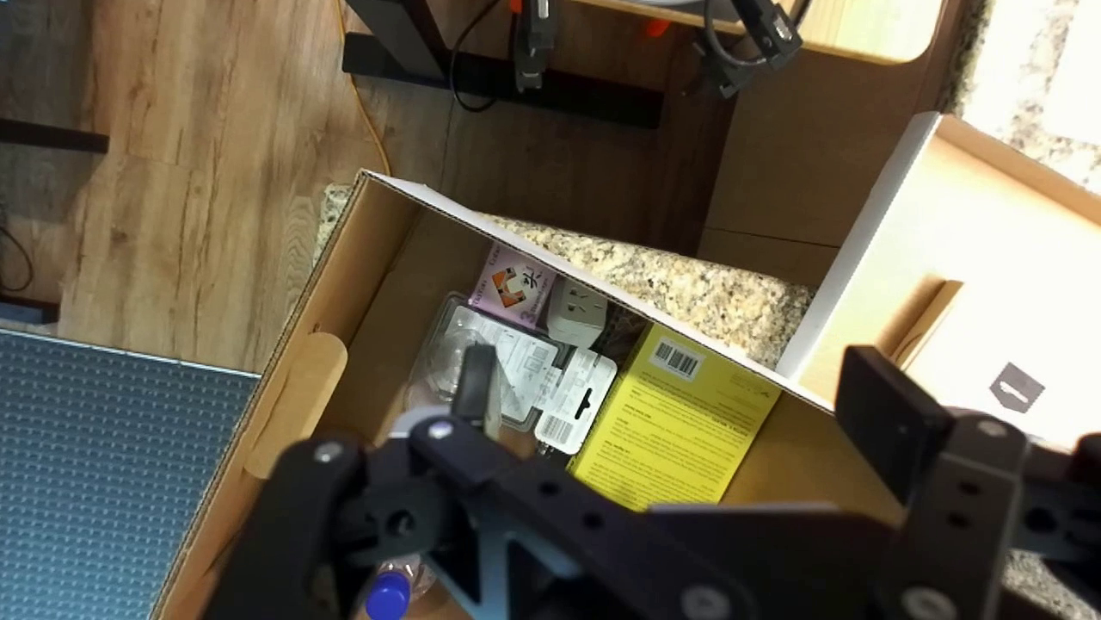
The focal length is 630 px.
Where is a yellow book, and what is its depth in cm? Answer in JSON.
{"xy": [690, 403], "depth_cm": 59.2}
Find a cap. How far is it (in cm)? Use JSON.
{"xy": [388, 597], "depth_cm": 45.2}
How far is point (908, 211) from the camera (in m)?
0.617
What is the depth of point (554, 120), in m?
1.422
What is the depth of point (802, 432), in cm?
53.8
